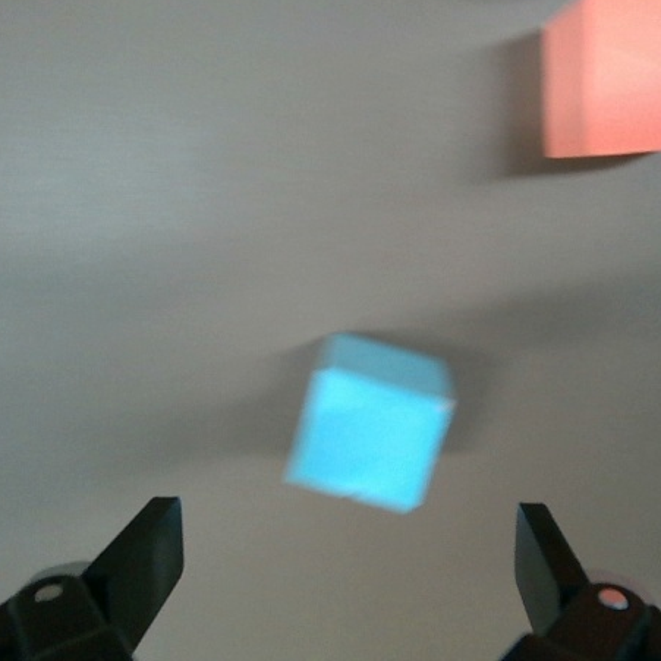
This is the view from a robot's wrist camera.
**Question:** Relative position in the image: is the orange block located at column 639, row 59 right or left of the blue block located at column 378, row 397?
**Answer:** right

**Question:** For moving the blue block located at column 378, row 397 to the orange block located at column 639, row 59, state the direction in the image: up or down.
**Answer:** up

